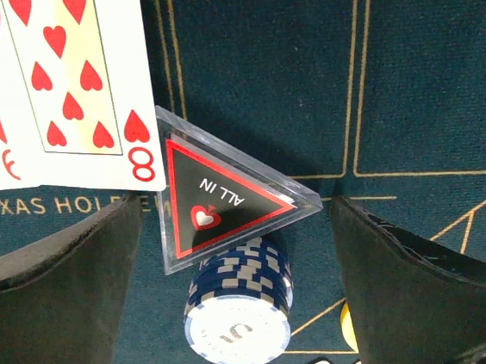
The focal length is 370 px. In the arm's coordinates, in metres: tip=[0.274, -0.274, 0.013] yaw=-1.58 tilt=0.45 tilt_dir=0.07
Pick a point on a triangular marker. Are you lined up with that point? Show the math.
Triangular marker: pixel (228, 199)
Spot straight below the gripper: (231, 204)
Error right in the picture: about 0.000 m
Error up in the picture: about 0.007 m
Picture right, in the arm's axes = (cos(yaw), sin(yaw)) = (cos(-1.58), sin(-1.58)) = (-0.009, -1.000)
Picture up, in the arm's axes = (-sin(yaw), cos(yaw)) = (1.000, -0.009)
Move = error right * picture right + error up * picture up = 0.000 * (-0.009, -1.000) + 0.007 * (1.000, -0.009) = (0.007, 0.000) m
New position = tip + move = (0.274, -0.274) + (0.007, 0.000) = (0.281, -0.274) m
Distance to move = sqrt(0.007^2 + 0.000^2) = 0.007 m
Lined up (within 0.02 m)? 0.007 < 0.02, so yes
